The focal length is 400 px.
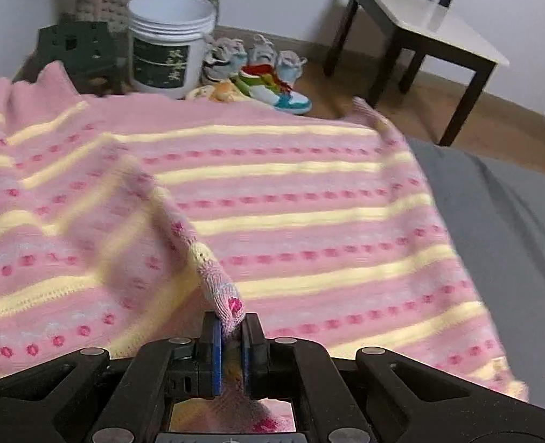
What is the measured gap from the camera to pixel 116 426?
61 mm

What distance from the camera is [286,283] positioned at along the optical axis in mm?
247

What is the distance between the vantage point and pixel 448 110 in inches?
61.79

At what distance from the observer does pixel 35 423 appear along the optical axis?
0.183ft

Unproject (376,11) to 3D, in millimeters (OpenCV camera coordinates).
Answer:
(318, -615, 1046)

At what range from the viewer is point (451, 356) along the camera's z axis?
24.0 cm

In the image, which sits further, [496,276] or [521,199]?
[521,199]

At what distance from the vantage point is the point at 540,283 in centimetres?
31.6

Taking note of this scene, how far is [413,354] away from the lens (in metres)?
0.24

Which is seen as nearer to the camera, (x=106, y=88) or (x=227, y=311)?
(x=227, y=311)

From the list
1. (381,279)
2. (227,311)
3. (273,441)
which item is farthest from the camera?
(381,279)

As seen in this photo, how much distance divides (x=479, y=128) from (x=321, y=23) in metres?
0.79

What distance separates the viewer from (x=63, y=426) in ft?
0.20

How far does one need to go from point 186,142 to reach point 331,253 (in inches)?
5.37

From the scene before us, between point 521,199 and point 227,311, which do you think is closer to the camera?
point 227,311

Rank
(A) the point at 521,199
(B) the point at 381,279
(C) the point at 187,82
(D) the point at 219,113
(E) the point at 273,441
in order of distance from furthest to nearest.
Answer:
(C) the point at 187,82, (A) the point at 521,199, (D) the point at 219,113, (B) the point at 381,279, (E) the point at 273,441

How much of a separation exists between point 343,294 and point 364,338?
0.105 ft

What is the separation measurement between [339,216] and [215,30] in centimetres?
128.1

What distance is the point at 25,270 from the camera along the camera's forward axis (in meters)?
0.19

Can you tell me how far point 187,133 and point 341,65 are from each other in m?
1.36

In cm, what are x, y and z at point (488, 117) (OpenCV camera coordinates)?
(101.3, -47.8, 163.7)

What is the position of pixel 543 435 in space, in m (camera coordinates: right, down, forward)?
(0.050, 0.038, 0.053)

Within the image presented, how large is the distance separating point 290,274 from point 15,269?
0.540 ft
